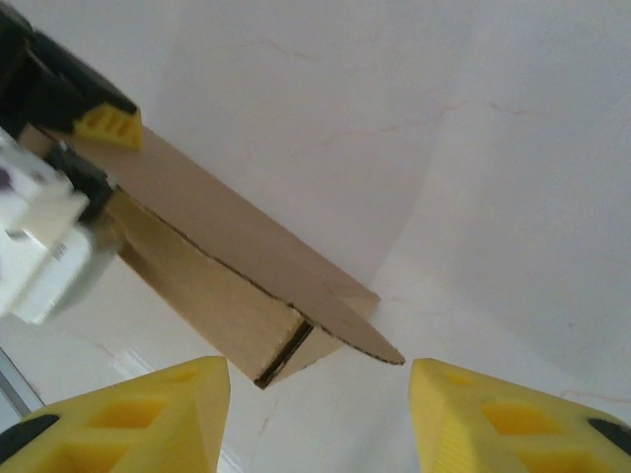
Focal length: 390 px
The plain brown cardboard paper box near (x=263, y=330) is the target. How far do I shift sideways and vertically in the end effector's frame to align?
left: 2.2 cm and down: 3.4 cm
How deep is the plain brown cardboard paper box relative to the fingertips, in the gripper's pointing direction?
5.6 cm
